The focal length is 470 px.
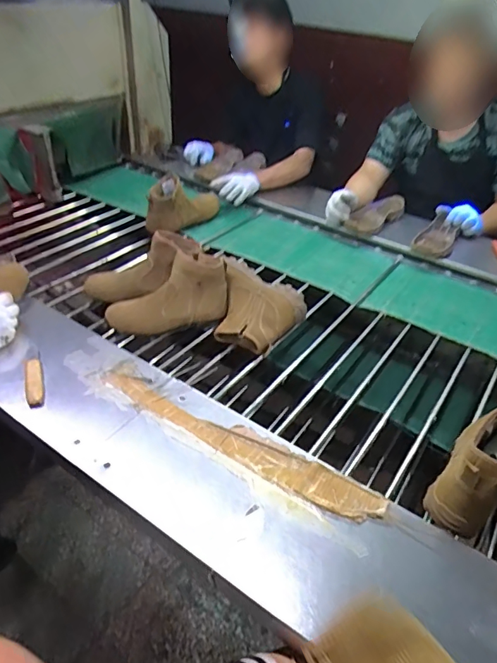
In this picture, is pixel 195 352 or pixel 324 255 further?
pixel 324 255

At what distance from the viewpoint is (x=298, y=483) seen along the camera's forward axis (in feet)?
2.352

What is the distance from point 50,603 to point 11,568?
14.5cm

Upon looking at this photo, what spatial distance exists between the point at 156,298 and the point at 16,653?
739mm

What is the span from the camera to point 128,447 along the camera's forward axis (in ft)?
2.491

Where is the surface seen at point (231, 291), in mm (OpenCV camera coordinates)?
(-39, -89, 1041)

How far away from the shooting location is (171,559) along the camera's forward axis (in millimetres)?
1322

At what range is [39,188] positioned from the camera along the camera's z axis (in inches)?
63.98

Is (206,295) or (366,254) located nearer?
(206,295)

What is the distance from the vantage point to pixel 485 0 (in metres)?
1.099

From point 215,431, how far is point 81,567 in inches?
31.73

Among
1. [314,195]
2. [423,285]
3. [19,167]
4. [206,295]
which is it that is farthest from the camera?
[314,195]

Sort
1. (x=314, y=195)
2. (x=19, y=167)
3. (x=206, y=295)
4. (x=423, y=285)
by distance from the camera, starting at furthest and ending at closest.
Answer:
(x=314, y=195) → (x=19, y=167) → (x=423, y=285) → (x=206, y=295)

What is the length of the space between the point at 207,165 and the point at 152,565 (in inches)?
52.07

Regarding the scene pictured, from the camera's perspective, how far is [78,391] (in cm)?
85.9

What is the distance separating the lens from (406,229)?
4.669 feet

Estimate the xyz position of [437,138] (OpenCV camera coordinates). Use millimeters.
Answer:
(619, -633, 1533)

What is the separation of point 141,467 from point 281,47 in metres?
1.398

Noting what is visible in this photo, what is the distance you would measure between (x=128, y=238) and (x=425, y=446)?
1016 mm

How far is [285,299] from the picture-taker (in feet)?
3.429

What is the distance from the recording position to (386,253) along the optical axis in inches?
53.65

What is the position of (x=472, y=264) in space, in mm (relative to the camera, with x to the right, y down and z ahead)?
(628, -187, 1313)

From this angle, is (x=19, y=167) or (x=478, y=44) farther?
(x=19, y=167)
